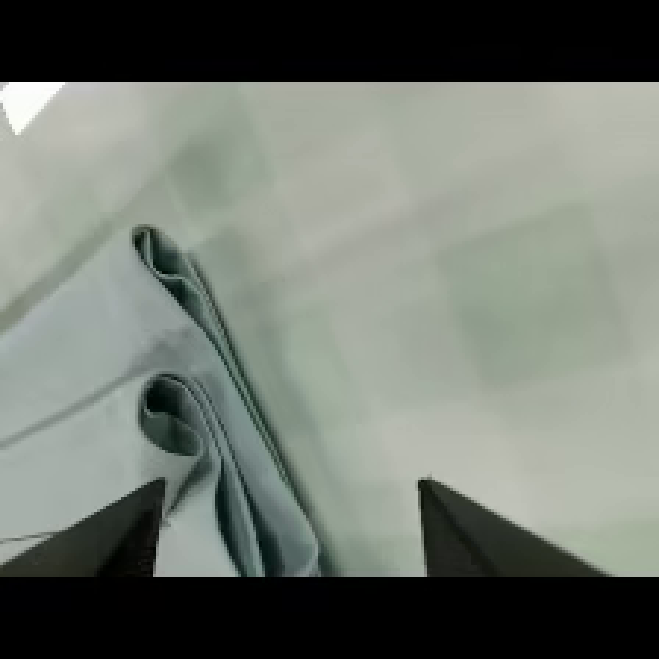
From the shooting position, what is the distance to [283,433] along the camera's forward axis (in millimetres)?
264

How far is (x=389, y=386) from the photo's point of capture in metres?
0.227

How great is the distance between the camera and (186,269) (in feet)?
0.856

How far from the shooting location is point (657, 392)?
0.581 feet

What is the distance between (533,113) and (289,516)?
0.170 m

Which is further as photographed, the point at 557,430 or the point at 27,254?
the point at 27,254

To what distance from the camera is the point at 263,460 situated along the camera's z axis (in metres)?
0.269

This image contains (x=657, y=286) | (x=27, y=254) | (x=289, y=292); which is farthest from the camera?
(x=27, y=254)

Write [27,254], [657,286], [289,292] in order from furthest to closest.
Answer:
[27,254]
[289,292]
[657,286]

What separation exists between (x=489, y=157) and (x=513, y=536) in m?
0.102

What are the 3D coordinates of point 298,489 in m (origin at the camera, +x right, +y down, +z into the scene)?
(0.005, 0.049, 0.269)

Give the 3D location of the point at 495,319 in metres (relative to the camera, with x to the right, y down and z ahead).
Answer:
(0.061, -0.014, 0.197)

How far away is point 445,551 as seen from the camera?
0.174 meters

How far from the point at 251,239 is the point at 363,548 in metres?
0.123

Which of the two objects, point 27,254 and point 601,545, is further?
point 27,254

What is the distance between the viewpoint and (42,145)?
0.975ft

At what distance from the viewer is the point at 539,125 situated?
17.4 cm

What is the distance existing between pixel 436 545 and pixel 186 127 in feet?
0.554

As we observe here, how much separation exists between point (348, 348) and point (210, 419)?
7.2 cm

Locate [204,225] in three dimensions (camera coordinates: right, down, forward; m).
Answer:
(-0.031, -0.053, 0.255)

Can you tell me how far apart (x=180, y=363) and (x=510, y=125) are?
15.2 cm

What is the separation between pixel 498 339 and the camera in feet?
0.653

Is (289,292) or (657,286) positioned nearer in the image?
(657,286)
